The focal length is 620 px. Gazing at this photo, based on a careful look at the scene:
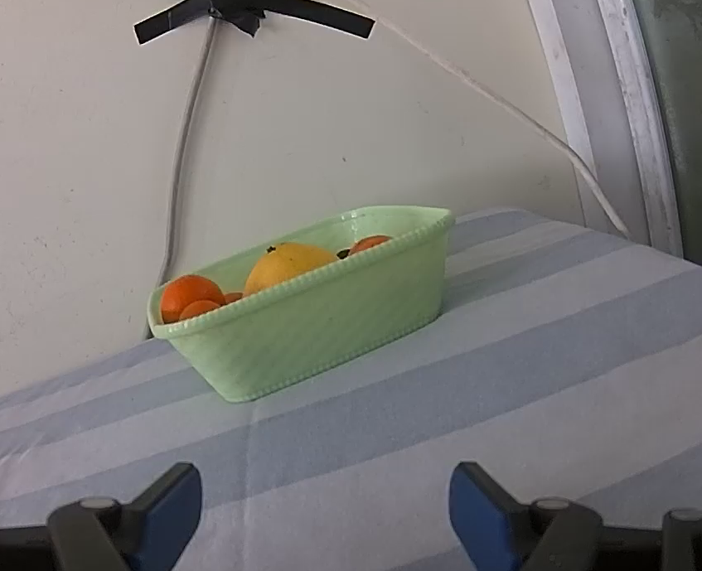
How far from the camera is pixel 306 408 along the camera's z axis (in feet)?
0.929

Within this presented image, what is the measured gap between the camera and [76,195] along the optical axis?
0.495m

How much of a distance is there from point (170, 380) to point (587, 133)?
0.402 meters

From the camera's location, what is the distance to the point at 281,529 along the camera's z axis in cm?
20.2

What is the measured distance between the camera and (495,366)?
10.37 inches

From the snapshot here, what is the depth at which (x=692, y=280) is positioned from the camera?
0.273 m

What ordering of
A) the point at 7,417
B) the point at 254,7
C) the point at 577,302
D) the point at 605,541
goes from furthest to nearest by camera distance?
the point at 254,7
the point at 7,417
the point at 577,302
the point at 605,541

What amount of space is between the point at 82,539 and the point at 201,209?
1.517 feet

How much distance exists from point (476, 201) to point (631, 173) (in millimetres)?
148

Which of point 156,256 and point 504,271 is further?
point 156,256

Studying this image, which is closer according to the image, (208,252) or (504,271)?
(504,271)

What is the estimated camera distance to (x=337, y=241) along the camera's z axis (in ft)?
1.507

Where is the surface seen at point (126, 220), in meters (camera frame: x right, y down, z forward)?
(-0.194, -0.059, 0.508)

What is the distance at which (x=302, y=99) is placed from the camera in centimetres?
50.5

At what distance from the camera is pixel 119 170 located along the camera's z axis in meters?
0.496

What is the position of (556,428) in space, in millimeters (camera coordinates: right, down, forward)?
(73, 49, 206)

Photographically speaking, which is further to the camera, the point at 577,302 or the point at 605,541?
the point at 577,302

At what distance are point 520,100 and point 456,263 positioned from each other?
0.206 meters

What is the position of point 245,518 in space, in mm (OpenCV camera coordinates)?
(-39, 85, 213)

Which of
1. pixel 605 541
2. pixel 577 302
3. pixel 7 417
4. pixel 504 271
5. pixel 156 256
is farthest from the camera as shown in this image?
pixel 156 256

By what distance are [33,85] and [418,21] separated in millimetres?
337

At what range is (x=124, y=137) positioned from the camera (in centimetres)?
49.0

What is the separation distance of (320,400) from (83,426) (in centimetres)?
17.0
